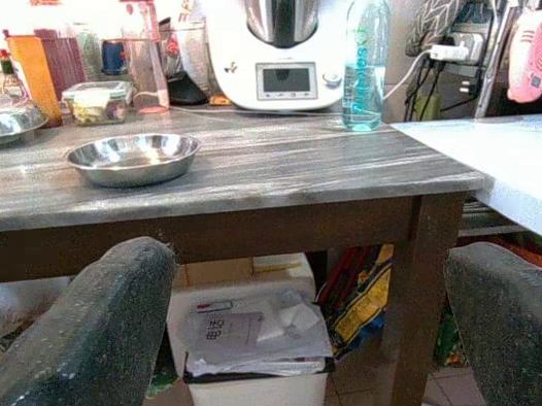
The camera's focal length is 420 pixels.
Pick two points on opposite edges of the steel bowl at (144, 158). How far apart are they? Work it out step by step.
Actual span ≈ 13.0 cm
Edge pixels: (75, 167), (195, 152)
Span in pixels = √((195 − 75)² + (167 − 152)²) = 121 px
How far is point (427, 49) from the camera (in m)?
0.947
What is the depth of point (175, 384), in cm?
111.3
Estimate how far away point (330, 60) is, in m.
0.832
